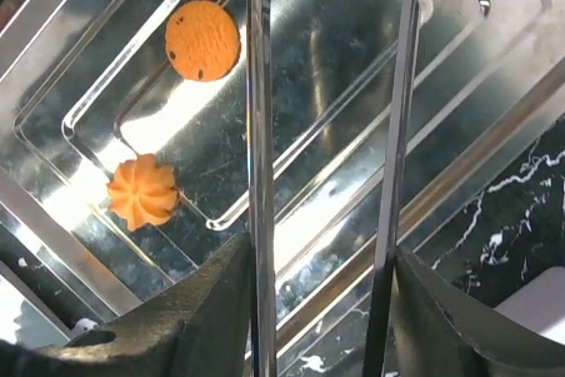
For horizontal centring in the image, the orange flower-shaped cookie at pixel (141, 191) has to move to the right.
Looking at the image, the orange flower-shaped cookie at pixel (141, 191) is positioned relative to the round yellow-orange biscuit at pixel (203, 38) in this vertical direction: down.
